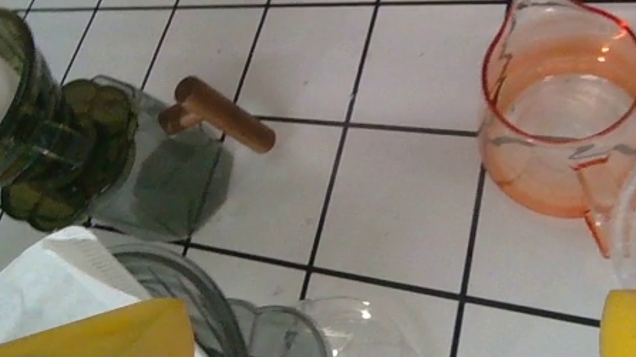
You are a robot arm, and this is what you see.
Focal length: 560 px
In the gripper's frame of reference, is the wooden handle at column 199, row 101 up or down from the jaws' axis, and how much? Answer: 2.6 inches down
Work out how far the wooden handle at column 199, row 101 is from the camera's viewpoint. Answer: around 12.9 inches
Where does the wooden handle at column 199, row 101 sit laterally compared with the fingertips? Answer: 4.3 inches left
